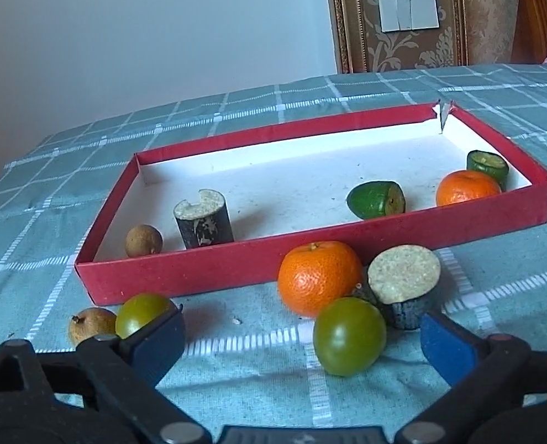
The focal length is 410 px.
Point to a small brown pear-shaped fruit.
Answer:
(90,324)

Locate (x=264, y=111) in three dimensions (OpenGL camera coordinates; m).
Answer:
(-0.014, 0.154, -0.565)

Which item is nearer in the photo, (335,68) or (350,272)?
(350,272)

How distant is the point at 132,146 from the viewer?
0.53m

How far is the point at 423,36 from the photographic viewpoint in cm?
91.7

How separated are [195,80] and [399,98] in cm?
52.0

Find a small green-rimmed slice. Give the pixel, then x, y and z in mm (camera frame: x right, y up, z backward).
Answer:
(487, 164), at (150, 41, -260)

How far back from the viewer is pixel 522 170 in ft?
0.87

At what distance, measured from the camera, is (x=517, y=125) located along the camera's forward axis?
0.40 m

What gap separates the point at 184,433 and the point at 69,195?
16.18 inches

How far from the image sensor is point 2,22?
69.7 centimetres

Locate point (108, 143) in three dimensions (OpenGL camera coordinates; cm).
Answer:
(-24.6, 11.5, -56.9)

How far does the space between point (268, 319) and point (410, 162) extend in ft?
0.69

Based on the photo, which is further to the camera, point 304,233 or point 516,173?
point 516,173

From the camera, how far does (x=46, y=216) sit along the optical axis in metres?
0.38

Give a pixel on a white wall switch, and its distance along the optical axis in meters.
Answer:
(405, 13), 0.877 meters

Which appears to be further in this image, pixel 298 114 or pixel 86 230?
pixel 298 114

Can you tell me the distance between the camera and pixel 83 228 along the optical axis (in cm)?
34.4

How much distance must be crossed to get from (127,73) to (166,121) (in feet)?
1.05

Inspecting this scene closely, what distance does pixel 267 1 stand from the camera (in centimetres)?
84.1
